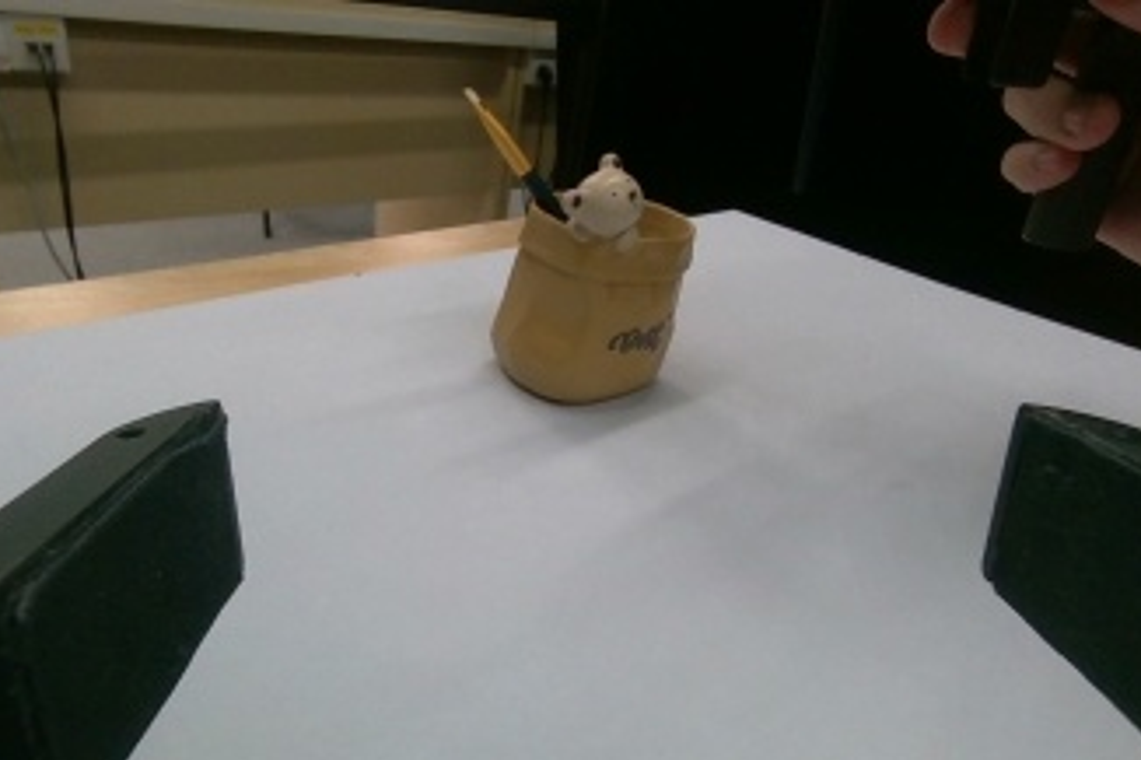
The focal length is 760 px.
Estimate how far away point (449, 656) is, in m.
0.212
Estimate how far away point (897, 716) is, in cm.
21.5
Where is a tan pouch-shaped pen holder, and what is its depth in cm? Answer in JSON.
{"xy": [586, 316], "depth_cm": 32.1}
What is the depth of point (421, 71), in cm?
170.6
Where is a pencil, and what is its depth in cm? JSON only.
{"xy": [502, 141], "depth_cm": 31.8}
